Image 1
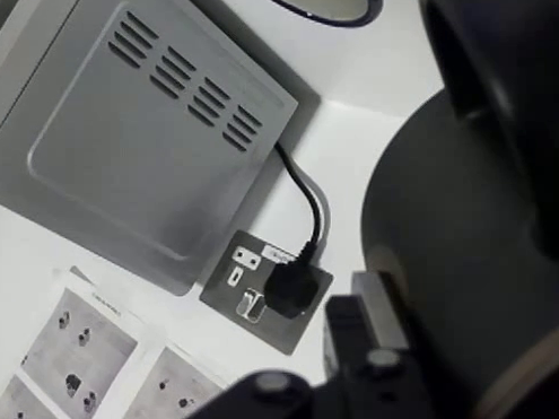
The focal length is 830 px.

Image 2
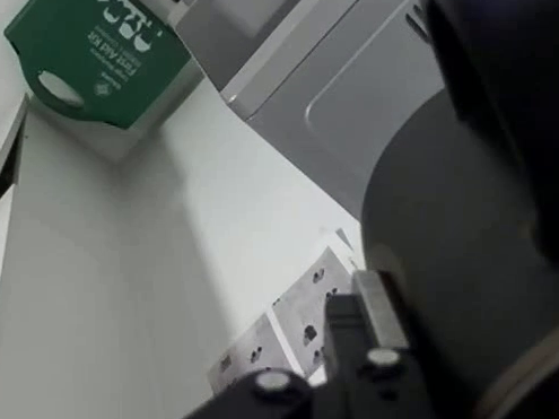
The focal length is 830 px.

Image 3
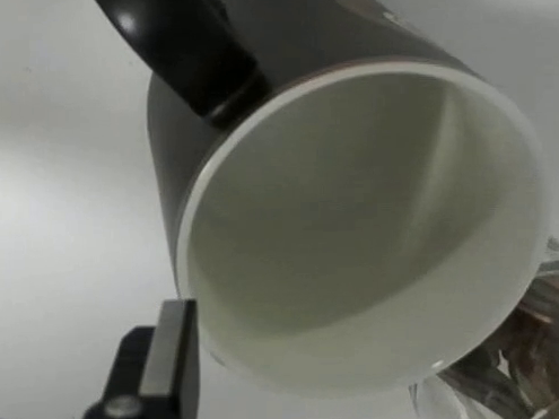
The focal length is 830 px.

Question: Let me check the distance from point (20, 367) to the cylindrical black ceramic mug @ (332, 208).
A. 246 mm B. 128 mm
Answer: B.

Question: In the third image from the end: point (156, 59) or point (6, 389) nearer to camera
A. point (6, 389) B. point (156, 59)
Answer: B.

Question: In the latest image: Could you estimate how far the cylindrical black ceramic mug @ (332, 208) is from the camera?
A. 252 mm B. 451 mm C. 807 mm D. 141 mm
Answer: A.

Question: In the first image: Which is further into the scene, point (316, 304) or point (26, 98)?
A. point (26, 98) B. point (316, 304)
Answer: B.

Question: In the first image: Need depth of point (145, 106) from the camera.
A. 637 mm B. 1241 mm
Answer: A.

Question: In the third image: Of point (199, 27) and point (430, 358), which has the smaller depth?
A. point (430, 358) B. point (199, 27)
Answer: B.

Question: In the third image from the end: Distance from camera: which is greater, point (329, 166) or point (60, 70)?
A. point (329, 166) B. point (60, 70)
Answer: A.

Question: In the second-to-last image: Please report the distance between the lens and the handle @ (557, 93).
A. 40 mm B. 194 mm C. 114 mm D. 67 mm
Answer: C.

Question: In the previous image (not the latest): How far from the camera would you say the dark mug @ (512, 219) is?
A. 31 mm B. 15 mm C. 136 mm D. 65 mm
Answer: C.

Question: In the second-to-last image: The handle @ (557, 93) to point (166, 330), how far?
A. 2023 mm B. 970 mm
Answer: B.

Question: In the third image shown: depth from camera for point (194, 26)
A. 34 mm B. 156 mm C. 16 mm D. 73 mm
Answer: B.

